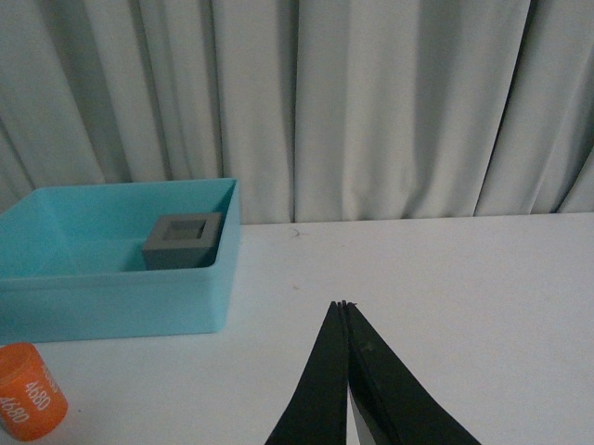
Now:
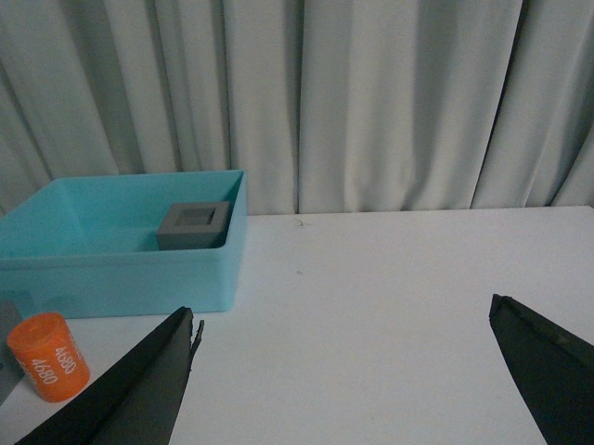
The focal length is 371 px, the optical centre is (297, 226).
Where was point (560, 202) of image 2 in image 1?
[567, 209]
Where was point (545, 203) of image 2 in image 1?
[551, 210]
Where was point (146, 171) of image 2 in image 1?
[132, 179]
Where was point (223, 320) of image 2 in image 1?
[213, 342]
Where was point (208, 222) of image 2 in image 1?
[198, 236]
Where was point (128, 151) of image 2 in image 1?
[114, 158]
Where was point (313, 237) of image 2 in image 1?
[310, 248]
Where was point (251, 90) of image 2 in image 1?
[244, 94]
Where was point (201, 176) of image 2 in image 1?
[192, 185]
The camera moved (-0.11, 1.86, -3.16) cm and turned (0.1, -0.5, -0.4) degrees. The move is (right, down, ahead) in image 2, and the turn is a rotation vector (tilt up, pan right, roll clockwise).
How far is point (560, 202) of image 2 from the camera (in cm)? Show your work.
Match in image 1: (567, 209)
Lens distortion: small
With the camera's turn undone = (567, 209) rotated by (-0.1, 0.5, 0.4) degrees = (572, 211)
Shift in x = 572 - 560 = 12 px
Pixels from centre = 572 - 297 = 275 px
Depth = (focal length · move right - pixels from centre · move ahead) / shift = (371 · (-0.11) - 275 · (-3.16)) / 12 = (-40.81 - (-869)) / 12 = 828.19 / 12 = 69.0 cm
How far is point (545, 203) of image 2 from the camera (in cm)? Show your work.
Match in image 1: (551, 210)
Lens distortion: small
With the camera's turn undone = (551, 210) rotated by (-0.1, 0.5, 0.4) degrees = (556, 212)
Shift in x = 556 - 545 = 11 px
Pixels from centre = 556 - 297 = 259 px
Depth = (focal length · move right - pixels from centre · move ahead) / shift = (371 · (-0.11) - 259 · (-3.16)) / 11 = (-40.81 - (-818.44)) / 11 = 777.63 / 11 = 70.7 cm
